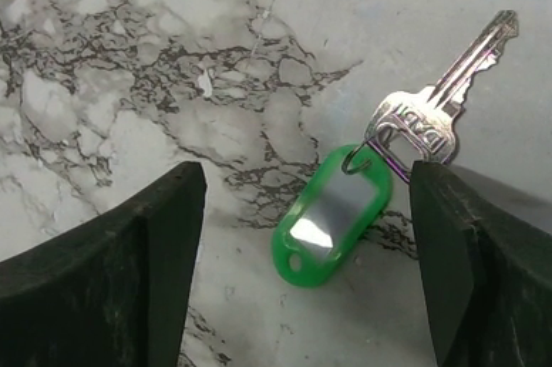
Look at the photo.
Query: Sweeping a ruler's edge top-to-bottom across the picture, which object does it meet first, the green tag at (337, 206) or the silver key at (423, 115)?
Result: the silver key
Query: If the wrist camera were aimed at the green tag at (337, 206), which way should it pan to aim at the silver key at (423, 115), right or left?
Result: right
Query: Compared with panning left, does panning the camera right carry less or more chance of the silver key at (423, 115) blocking the middle of the view?
Result: more
